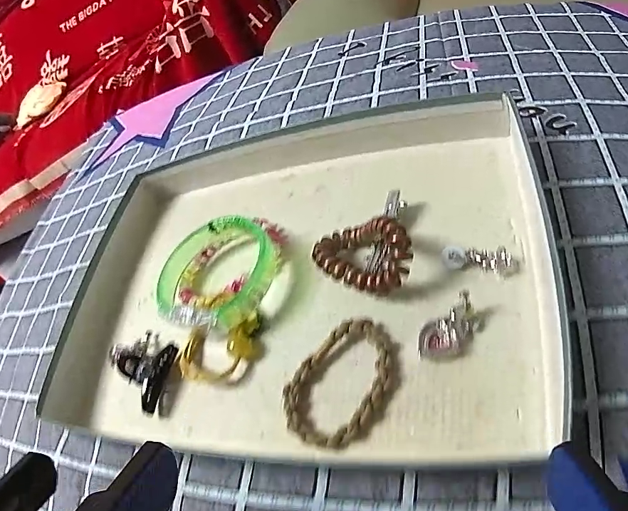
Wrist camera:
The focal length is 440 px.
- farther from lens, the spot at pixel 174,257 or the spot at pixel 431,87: spot at pixel 431,87
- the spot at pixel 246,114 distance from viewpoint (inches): 15.8
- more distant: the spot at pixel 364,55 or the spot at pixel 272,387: spot at pixel 364,55
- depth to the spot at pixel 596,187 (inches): 8.3
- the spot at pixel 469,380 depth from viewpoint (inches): 6.9
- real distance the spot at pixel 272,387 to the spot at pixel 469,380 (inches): 3.8
